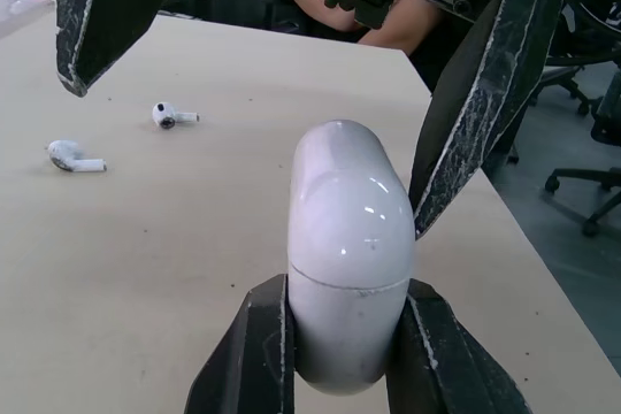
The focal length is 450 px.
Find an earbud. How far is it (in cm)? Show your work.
Pixel: (167, 116)
Opposite edges: (152, 115), (198, 115)
Apparent size = 198 - 152 = 46 px
Real size ≈ 2.9 cm
Distance from the camera = focal length * real size / apparent size = 450 * 2.9 / 46 = 28.4 cm
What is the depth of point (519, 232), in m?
0.244
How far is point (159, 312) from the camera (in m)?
0.166
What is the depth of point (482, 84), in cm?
8.3
